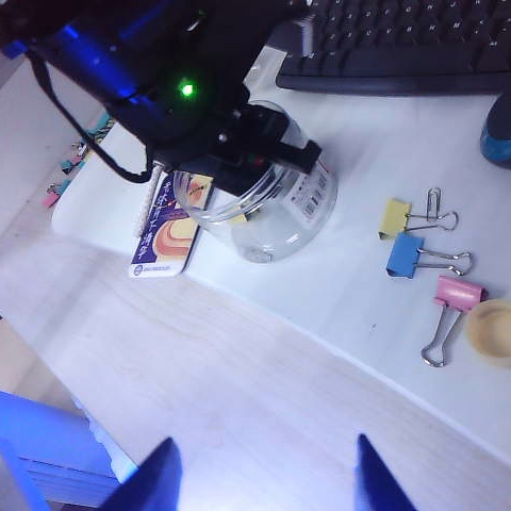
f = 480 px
If the blue clip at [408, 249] were slid left in the camera's view with the gripper held still, would the two get closer?
yes
If this photo were mirrored left to right, would the blue clip end up on the left half?
yes
